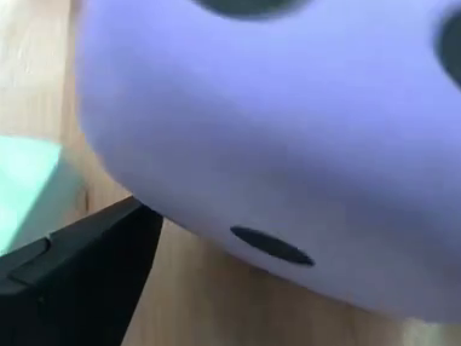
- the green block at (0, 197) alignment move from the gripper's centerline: Left: 8.8 cm and up: 0.1 cm.
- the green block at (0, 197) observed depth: 11.2 cm.
